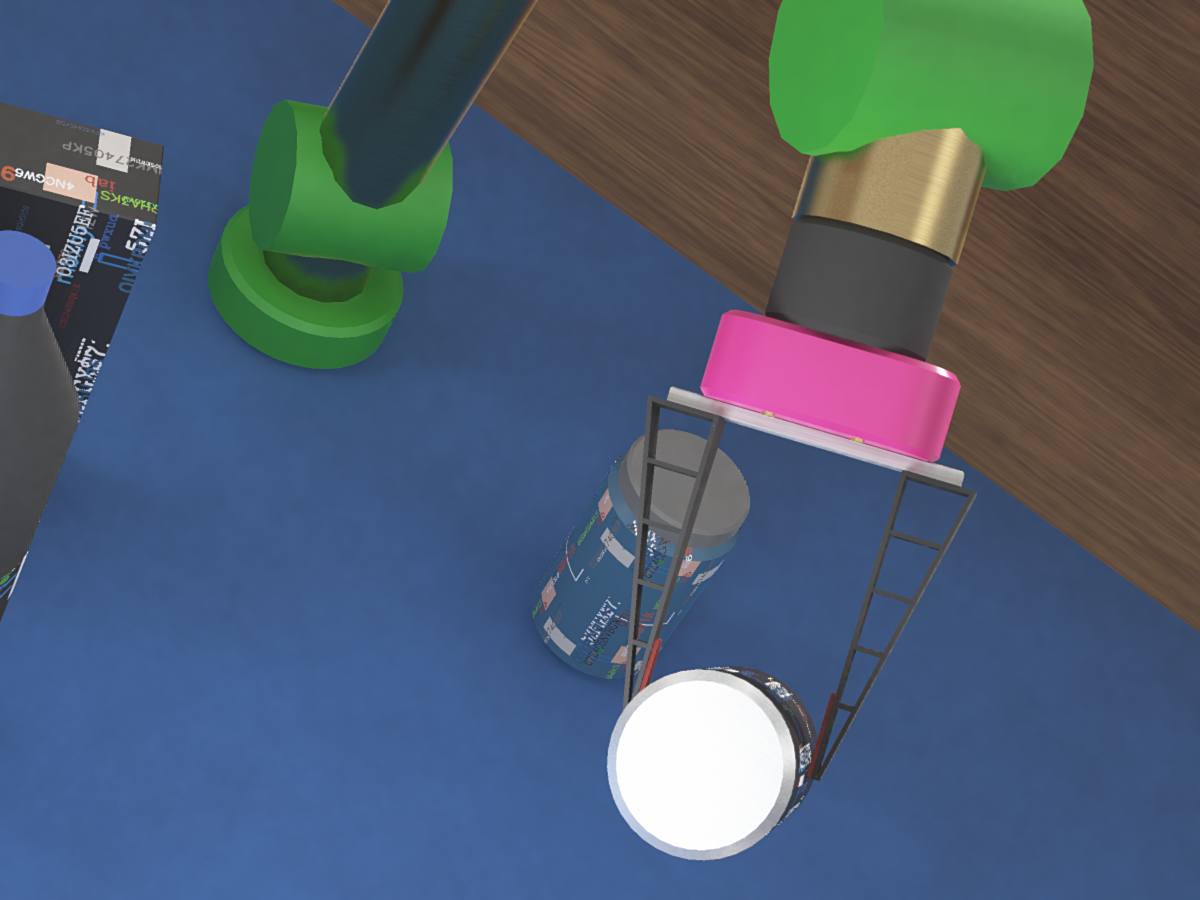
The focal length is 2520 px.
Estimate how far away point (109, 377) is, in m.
1.37
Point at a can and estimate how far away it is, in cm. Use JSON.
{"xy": [710, 760], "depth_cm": 87.4}
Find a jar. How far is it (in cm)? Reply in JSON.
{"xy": [604, 555], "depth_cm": 131.0}
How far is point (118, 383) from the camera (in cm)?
137.1
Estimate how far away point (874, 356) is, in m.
0.91
